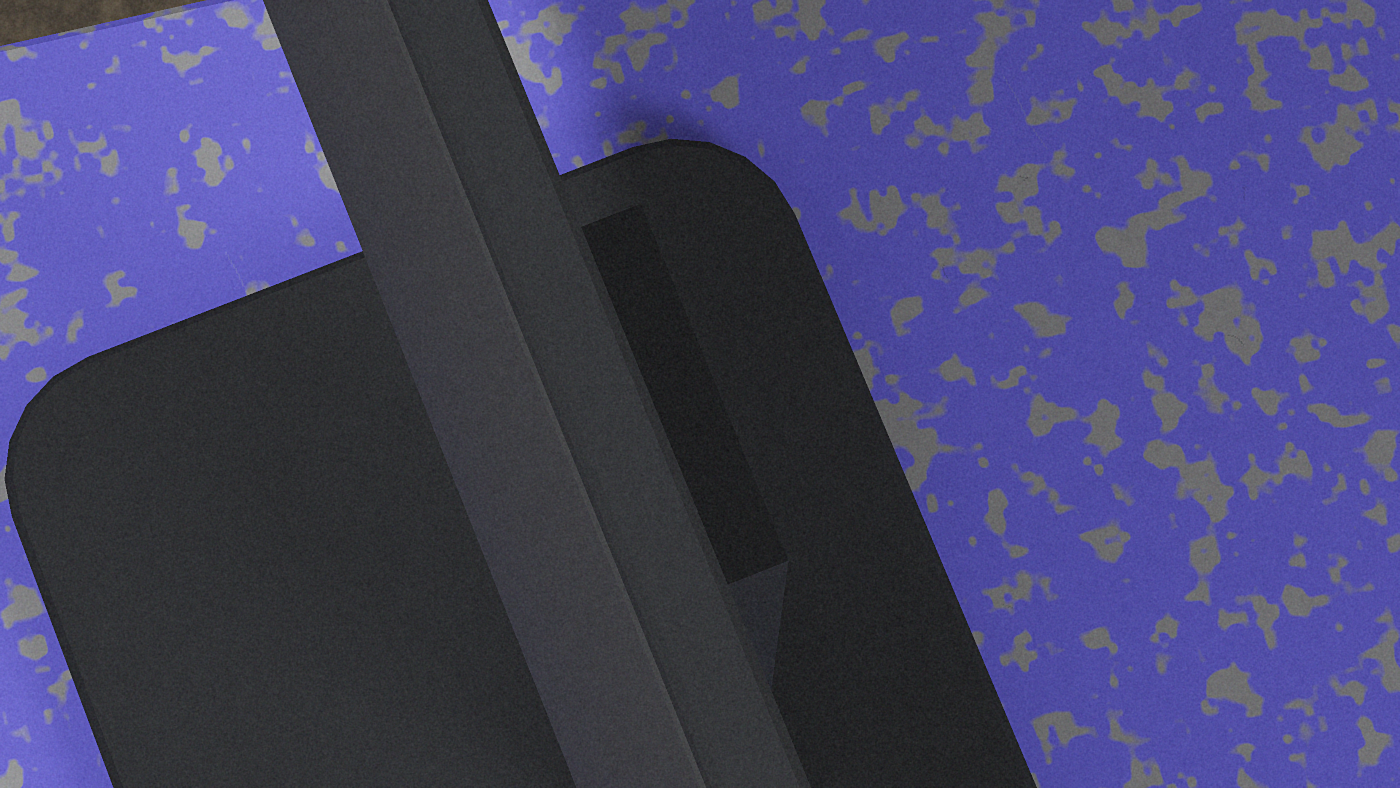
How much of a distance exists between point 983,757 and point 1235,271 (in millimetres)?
116

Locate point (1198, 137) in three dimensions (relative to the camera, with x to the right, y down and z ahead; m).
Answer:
(0.103, -0.053, 0.914)

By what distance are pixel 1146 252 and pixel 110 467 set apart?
216mm

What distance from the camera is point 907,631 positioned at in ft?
2.89

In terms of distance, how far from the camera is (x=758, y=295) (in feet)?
2.94

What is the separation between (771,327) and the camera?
35.21 inches

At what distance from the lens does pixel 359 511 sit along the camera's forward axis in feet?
2.90

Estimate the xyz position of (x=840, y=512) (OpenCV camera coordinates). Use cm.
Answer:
(2.8, 2.4, 88.6)

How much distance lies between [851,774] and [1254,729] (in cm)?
8.3

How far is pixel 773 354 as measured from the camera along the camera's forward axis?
893 millimetres

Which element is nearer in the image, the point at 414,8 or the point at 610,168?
the point at 414,8

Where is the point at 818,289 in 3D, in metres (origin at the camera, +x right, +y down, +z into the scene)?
(0.024, -0.021, 0.896)

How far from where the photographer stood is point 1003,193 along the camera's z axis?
0.91 metres

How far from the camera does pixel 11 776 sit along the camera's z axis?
883 millimetres

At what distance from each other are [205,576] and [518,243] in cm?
49.8

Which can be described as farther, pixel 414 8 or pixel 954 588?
pixel 954 588

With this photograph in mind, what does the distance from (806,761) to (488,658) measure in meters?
0.07

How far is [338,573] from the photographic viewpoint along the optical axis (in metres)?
0.88

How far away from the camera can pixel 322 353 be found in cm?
89.2

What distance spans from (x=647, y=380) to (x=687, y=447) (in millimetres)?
11
